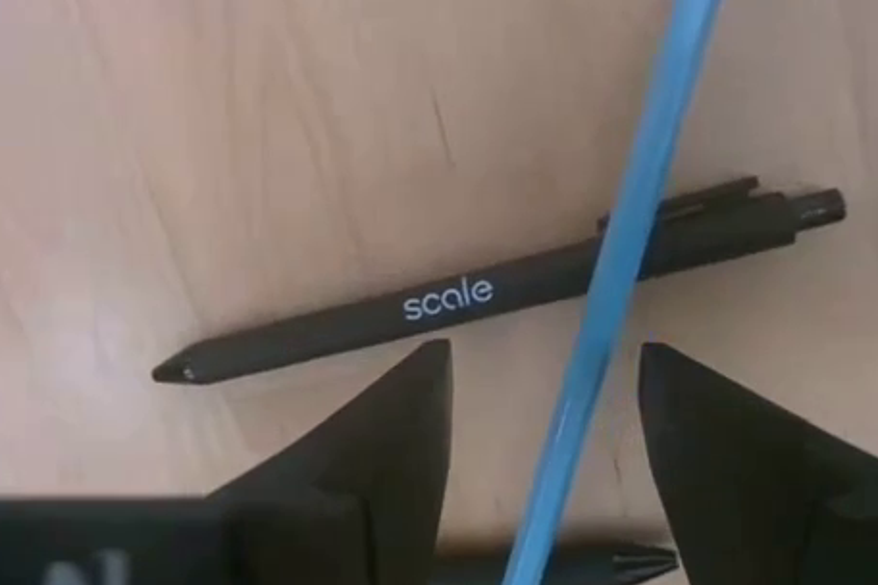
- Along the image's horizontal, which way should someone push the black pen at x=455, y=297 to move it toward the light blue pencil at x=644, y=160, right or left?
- right
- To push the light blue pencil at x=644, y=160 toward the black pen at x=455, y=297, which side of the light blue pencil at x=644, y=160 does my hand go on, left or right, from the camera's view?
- right
